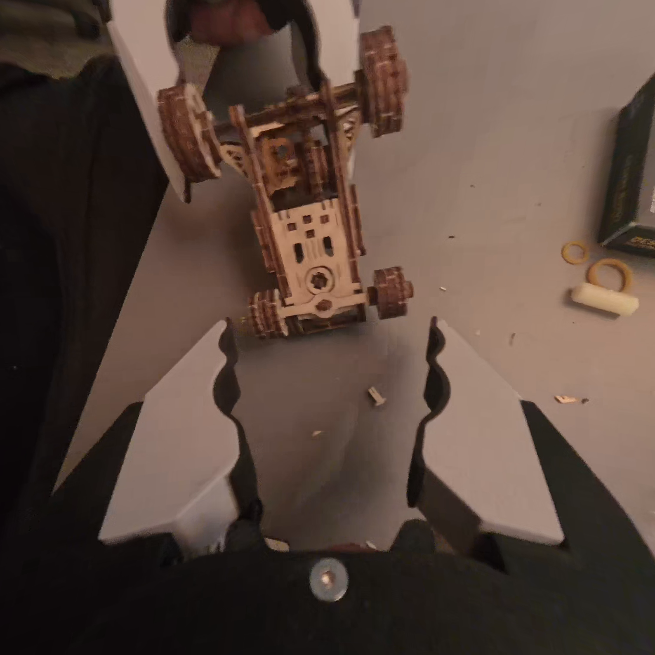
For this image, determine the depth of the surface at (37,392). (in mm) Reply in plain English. It's 177 mm away.
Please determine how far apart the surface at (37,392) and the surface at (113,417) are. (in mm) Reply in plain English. The distance is about 45 mm.
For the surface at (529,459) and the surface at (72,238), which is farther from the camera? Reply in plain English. The surface at (72,238) is the farther one.
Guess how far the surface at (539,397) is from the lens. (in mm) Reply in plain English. I'd estimate 158 mm.
